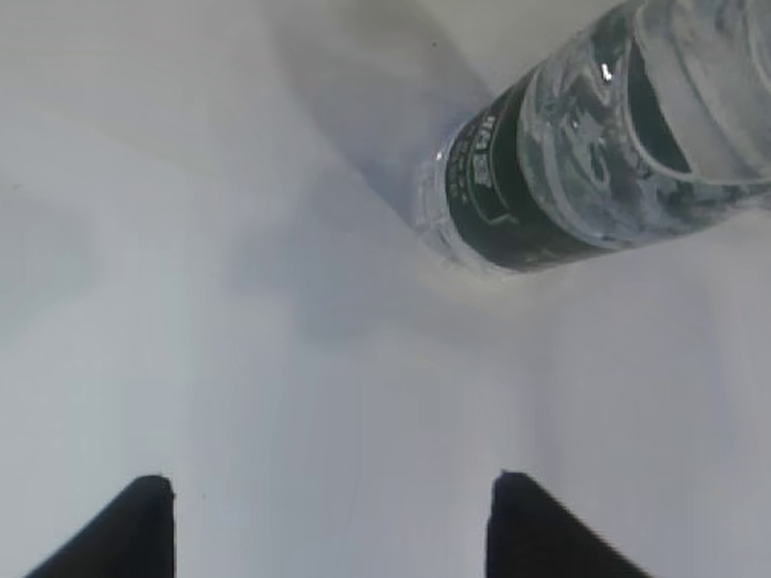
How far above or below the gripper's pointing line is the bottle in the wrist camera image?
5.6 centimeters up.
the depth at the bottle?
Approx. 16.1 centimeters.
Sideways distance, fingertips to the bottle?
7.0 centimeters right.
